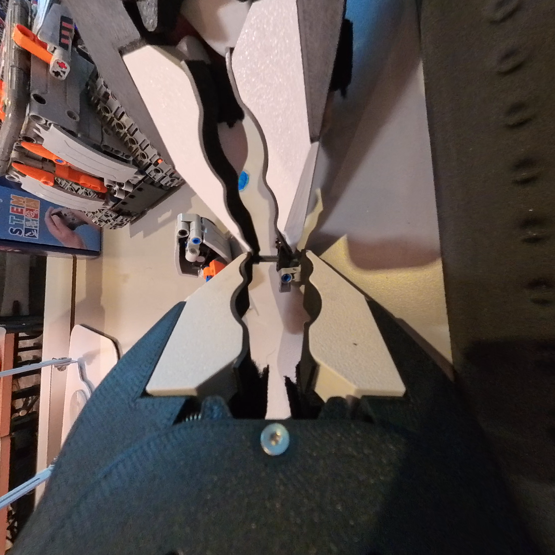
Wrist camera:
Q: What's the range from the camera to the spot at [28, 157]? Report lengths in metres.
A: 0.179 metres
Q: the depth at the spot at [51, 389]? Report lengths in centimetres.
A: 42.9 centimetres
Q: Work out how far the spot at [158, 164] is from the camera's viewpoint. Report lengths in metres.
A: 0.194 metres
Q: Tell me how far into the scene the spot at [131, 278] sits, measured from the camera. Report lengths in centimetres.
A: 28.5 centimetres
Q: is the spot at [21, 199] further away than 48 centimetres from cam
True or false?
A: false
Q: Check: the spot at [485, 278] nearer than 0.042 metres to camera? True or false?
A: false
